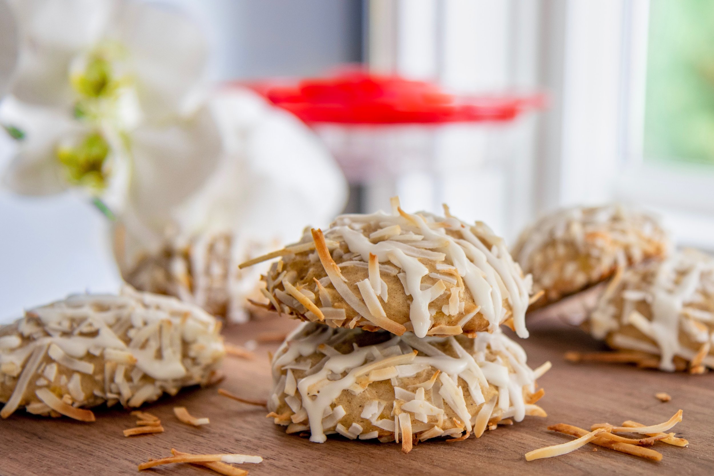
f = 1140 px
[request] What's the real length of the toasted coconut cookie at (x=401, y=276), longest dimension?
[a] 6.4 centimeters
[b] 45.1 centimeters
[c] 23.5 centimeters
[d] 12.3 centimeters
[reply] a
